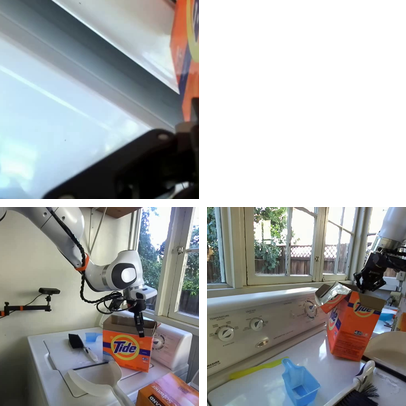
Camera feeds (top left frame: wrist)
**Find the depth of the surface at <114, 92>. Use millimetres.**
422 millimetres

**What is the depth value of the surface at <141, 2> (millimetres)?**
310 millimetres

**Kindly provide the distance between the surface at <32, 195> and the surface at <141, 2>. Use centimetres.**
38.1 centimetres

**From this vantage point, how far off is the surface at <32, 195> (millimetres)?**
532 millimetres

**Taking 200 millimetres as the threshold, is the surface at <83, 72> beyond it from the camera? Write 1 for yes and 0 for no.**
1

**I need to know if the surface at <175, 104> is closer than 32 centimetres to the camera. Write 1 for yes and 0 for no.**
0

